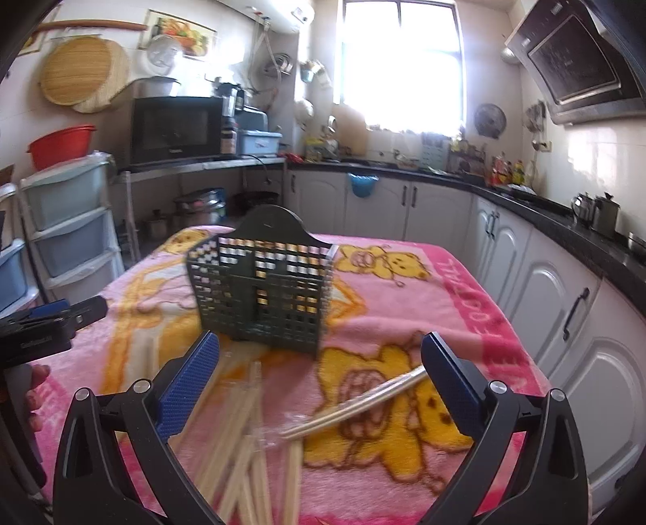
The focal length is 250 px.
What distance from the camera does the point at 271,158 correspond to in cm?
144.4

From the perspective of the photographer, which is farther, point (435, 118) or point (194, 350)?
point (435, 118)

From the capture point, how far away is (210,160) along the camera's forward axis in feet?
3.357

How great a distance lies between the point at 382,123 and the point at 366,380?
216.0 centimetres

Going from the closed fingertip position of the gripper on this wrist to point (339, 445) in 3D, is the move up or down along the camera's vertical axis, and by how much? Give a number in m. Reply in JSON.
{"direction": "down", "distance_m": 0.128}

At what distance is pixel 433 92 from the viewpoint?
1.601 meters

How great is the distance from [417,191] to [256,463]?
1554mm

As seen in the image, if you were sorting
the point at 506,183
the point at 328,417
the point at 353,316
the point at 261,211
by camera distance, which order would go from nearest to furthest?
the point at 328,417
the point at 261,211
the point at 353,316
the point at 506,183

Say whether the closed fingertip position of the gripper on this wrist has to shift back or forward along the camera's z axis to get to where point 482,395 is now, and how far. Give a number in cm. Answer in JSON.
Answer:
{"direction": "back", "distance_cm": 7.0}

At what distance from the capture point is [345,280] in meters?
0.473

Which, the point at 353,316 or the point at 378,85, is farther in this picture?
the point at 378,85

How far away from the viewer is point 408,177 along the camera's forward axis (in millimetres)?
1401

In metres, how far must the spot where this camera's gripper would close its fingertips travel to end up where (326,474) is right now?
0.143

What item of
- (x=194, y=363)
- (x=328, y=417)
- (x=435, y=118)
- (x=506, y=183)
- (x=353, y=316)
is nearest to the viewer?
(x=194, y=363)

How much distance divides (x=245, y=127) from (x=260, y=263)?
1.537 meters

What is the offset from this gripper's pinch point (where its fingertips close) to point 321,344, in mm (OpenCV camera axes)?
(1, 67, 184)

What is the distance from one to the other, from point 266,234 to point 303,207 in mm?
1462

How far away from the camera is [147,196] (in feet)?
3.368

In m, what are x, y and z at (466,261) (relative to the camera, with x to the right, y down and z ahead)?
(0.885, -0.023, 1.315)

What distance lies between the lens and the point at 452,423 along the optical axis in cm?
19.3

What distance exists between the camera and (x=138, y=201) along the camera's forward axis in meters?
0.980

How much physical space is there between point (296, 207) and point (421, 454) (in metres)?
1.715

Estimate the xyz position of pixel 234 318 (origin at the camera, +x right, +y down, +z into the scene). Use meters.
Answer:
(-0.108, 0.067, 0.297)

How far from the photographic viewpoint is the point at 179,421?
0.065m

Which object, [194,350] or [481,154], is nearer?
[194,350]

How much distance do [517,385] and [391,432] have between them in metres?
0.192

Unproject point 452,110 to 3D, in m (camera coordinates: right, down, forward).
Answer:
(1.139, -1.339, 1.599)
